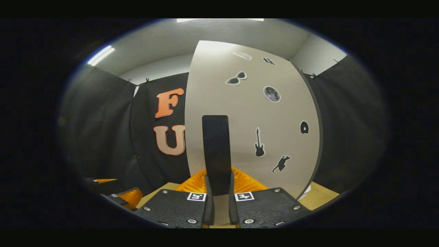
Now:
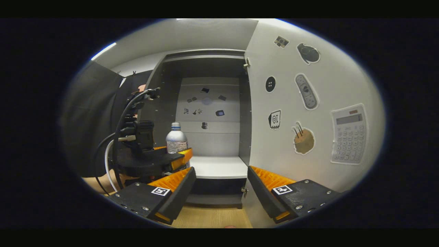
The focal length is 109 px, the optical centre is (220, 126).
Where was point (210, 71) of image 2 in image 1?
hidden
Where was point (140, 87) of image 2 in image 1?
[158, 96]
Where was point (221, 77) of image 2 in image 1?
hidden
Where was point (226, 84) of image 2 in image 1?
hidden
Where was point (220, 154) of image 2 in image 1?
hidden
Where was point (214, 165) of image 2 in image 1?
hidden
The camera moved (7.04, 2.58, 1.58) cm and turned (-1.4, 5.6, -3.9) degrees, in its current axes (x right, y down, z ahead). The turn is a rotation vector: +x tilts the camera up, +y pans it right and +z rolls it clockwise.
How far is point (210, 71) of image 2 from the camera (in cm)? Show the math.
Same point in image 1: hidden, so can't triangulate
Depth ≈ 24.7 cm
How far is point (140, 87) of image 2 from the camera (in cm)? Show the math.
Same point in image 1: (158, 96)
Lens distortion: too large to triangulate
Depth ≈ 40.8 cm
